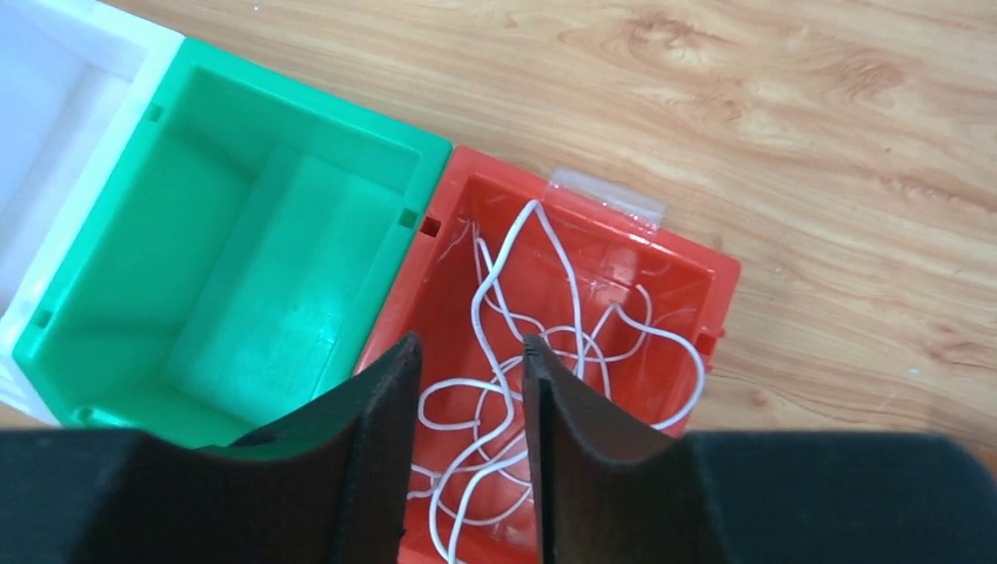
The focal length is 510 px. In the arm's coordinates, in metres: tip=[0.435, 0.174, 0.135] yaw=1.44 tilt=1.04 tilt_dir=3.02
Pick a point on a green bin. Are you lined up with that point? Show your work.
Green bin: at (71, 276)
Where the gripper would land if lowered straight down: (484, 355)
Gap right in the image ≈ -0.156 m
Gap up in the image ≈ 0.027 m
Image right, in the arm's axes = (cos(yaw), sin(yaw)) = (cos(1.44), sin(1.44)) = (0.130, 0.991)
Image up, in the arm's axes = (-sin(yaw), cos(yaw)) = (-0.991, 0.130)
Move = gap right · image right + gap up · image up = -0.156 · (0.130, 0.991) + 0.027 · (-0.991, 0.130) = (-0.047, -0.151) m
Goal = tip + move = (0.435, 0.174) + (-0.047, -0.151) = (0.388, 0.023) m
Distance to move = √((-0.047)² + (-0.151)²) = 0.158 m
Lined up (within 0.02 m)? 0.158 ≥ 0.02, so no
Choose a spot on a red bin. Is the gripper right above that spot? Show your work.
Red bin: at (706, 276)
Where the gripper would land if lowered straight down: (484, 355)
Gap right in the image ≈ 0.086 m
Gap up in the image ≈ 0.028 m
Image right, in the arm's axes = (cos(yaw), sin(yaw)) = (cos(1.44), sin(1.44)) = (0.130, 0.991)
Image up, in the arm's axes = (-sin(yaw), cos(yaw)) = (-0.991, 0.130)
Move = gap right · image right + gap up · image up = 0.086 · (0.130, 0.991) + 0.028 · (-0.991, 0.130) = (-0.017, 0.089) m
Goal = tip + move = (0.435, 0.174) + (-0.017, 0.089) = (0.418, 0.263) m
Distance to move = √((-0.017)² + 0.089²) = 0.091 m
Lined up (within 0.02 m)? 0.091 ≥ 0.02, so no
